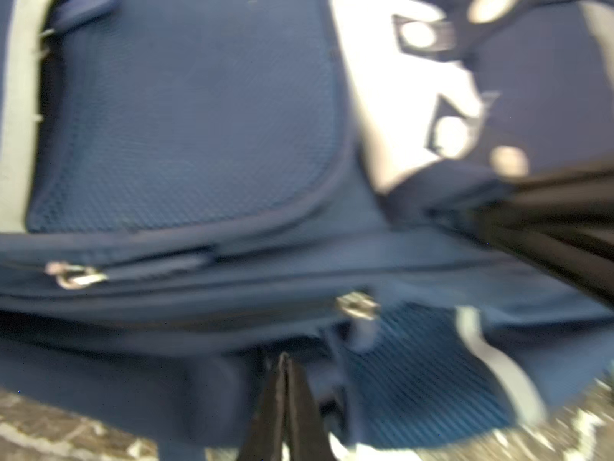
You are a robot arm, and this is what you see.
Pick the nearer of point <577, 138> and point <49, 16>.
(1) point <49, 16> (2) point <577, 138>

(1)

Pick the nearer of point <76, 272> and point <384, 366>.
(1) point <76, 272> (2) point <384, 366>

(1)

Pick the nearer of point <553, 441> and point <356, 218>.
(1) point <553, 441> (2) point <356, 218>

(2)

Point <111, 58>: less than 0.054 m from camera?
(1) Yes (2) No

(2)

